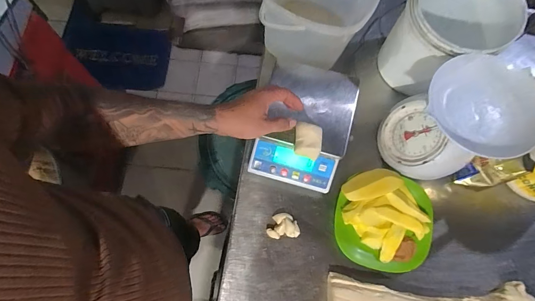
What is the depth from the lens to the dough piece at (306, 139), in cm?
54.7
